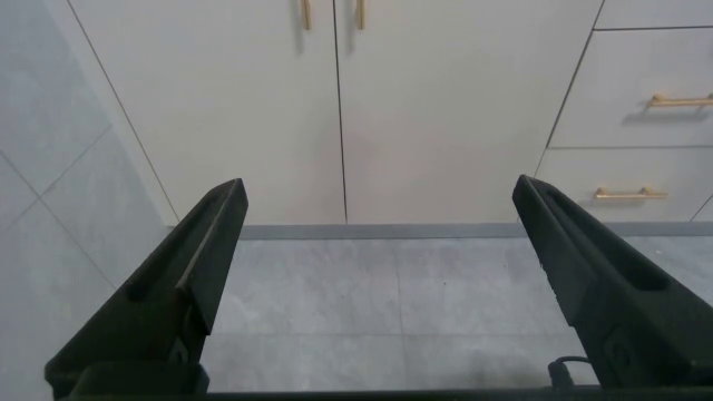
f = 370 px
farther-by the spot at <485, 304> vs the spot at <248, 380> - 0.120m
